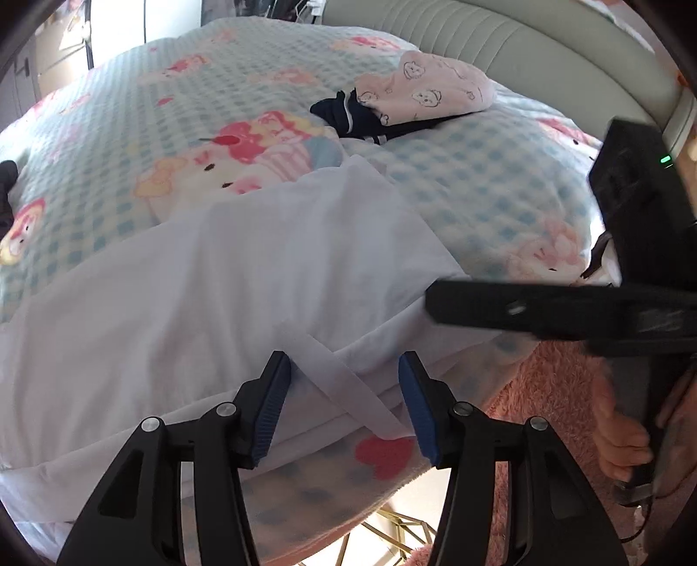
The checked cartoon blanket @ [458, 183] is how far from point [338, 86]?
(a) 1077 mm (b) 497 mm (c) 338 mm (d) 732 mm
(c) 338 mm
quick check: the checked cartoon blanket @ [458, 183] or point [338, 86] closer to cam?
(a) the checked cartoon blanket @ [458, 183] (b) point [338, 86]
(a) the checked cartoon blanket @ [458, 183]
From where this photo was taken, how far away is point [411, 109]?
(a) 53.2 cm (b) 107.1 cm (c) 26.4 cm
(c) 26.4 cm
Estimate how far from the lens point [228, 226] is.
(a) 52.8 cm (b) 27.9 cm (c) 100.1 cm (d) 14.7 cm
(d) 14.7 cm
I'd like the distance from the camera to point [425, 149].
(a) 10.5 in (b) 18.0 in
(a) 10.5 in
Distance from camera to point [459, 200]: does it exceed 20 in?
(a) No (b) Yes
(a) No
